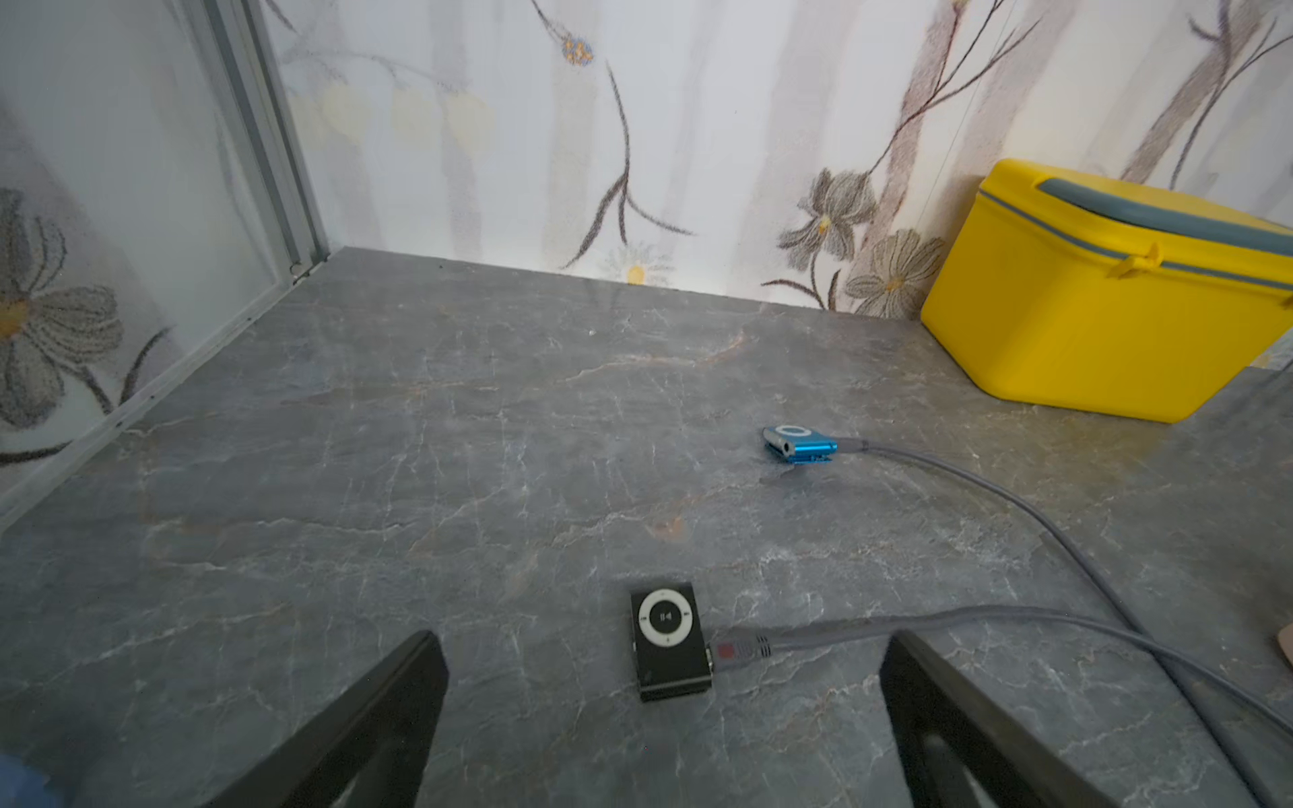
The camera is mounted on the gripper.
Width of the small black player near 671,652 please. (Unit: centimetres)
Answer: 2.8 cm.
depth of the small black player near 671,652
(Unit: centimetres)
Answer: 18.1 cm.
